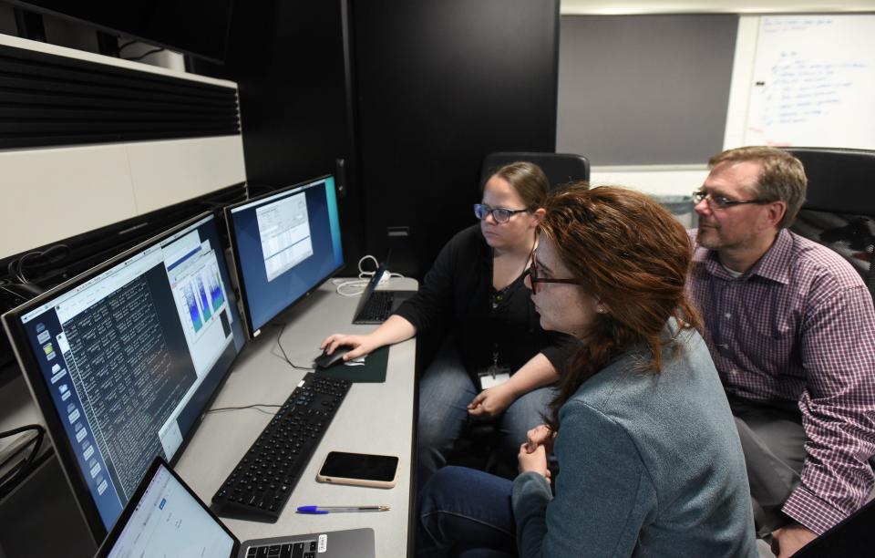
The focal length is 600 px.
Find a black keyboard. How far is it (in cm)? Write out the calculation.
Location: (282, 451)
Endpoints: (236, 513), (334, 378)
Apparent span = √((334 - 236)² + (513 - 378)²) = 167 px
Actual span ≈ 29.3 cm
Depth = focal length × actual span / apparent span = 600 × 29.3 / 167 = 105.3 cm
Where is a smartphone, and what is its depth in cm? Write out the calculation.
Location: (359, 470)
Endpoints: (321, 468), (397, 471)
Apparent span = √((397 - 321)² + (471 - 468)²) = 76 px
Actual span ≈ 13.0 cm
Depth = focal length × actual span / apparent span = 600 × 13.0 / 76 = 102.6 cm
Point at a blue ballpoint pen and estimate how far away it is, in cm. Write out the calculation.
Location: (339, 509)
Endpoints: (298, 510), (388, 508)
Apparent span = √((388 - 298)² + (510 - 508)²) = 90 px
Actual span ≈ 14.2 cm
Depth = focal length × actual span / apparent span = 600 × 14.2 / 90 = 94.7 cm
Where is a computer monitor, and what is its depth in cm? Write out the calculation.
Location: (283, 247)
Endpoints: (249, 333), (324, 176)
Apparent span = √((324 - 249)² + (333 - 176)²) = 174 px
Actual span ≈ 44.1 cm
Depth = focal length × actual span / apparent span = 600 × 44.1 / 174 = 152.1 cm
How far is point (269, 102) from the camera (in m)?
1.97
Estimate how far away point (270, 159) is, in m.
2.01
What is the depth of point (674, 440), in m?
0.80
